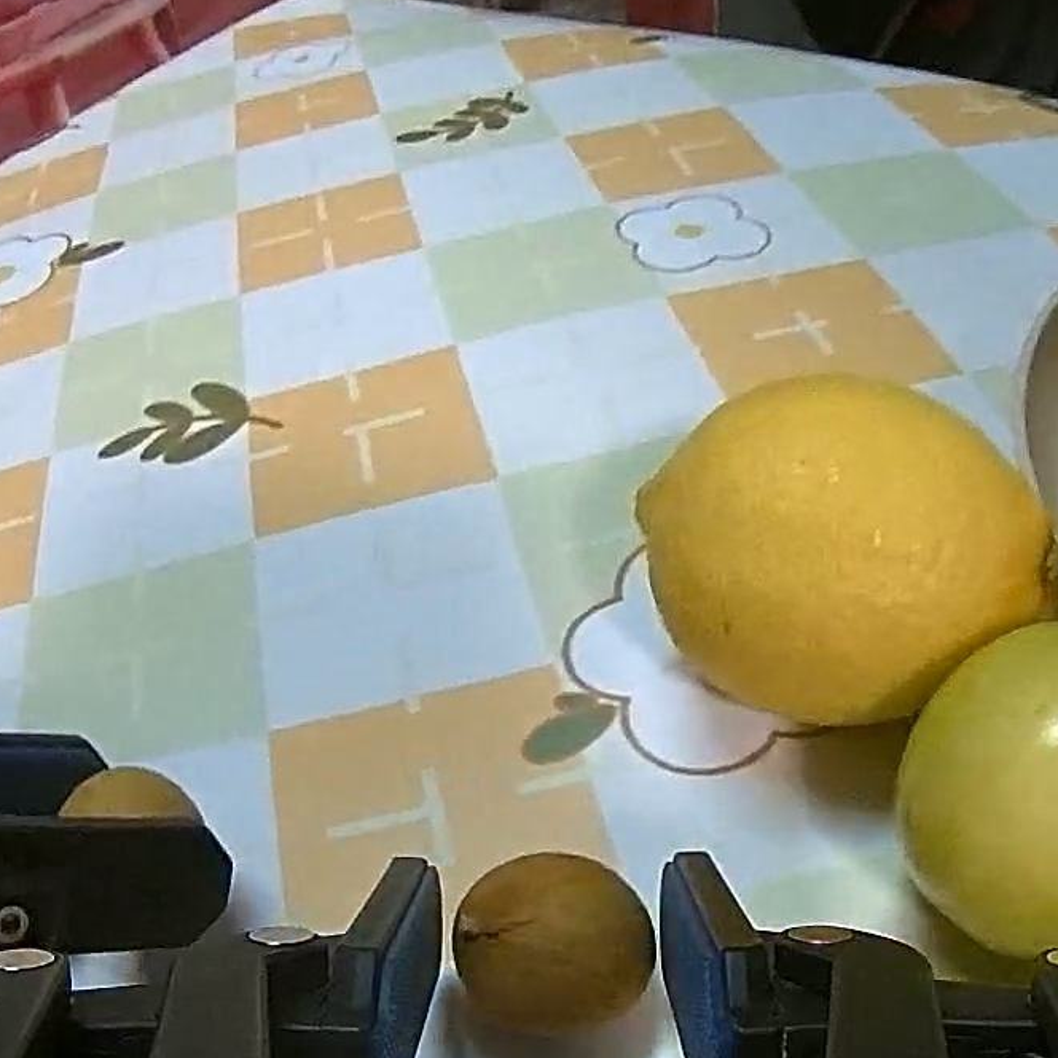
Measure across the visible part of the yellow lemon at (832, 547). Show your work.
Real size: about 5.8 cm
Edge pixels: (688, 659), (980, 433)
Size in the image = sqrt((980 - 688)^2 + (659 - 433)^2) = 369 px
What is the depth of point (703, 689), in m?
0.21
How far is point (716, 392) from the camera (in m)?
0.27
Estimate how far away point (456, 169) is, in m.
0.36
